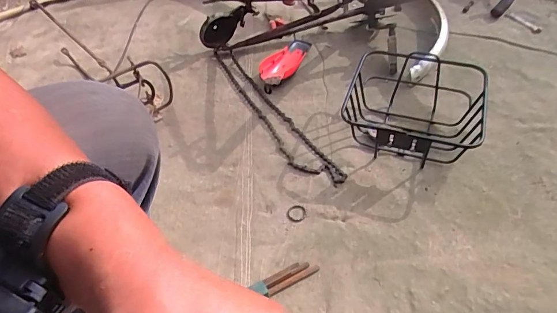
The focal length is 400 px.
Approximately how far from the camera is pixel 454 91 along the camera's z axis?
88.1 cm

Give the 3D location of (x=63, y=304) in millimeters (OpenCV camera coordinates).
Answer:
(-124, 85, 231)

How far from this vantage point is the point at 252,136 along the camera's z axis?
0.919 m

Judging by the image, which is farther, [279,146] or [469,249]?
[279,146]

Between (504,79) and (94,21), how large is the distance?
1.206 meters

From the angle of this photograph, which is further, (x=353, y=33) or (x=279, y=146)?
(x=353, y=33)

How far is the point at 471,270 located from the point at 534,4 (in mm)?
797

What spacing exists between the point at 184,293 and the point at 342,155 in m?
0.697

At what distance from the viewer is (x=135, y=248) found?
198 millimetres

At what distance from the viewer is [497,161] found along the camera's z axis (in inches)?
31.56

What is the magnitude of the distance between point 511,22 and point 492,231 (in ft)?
2.049

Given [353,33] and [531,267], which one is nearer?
[531,267]

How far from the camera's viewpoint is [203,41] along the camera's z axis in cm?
112.3

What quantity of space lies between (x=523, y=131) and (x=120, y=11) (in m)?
1.233

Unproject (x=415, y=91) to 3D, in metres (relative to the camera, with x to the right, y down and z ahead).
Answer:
(0.314, -0.149, 0.920)

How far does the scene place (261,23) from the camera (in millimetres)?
1243

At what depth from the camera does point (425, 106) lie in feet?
2.945

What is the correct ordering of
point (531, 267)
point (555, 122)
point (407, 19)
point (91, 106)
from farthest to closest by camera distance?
point (407, 19) → point (555, 122) → point (531, 267) → point (91, 106)

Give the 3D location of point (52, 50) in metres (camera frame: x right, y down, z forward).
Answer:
(-0.676, -0.317, 1.201)

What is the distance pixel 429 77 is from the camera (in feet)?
3.101

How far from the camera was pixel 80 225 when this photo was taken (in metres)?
0.206

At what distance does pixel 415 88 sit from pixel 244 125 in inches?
15.81

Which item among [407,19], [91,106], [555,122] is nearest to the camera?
[91,106]
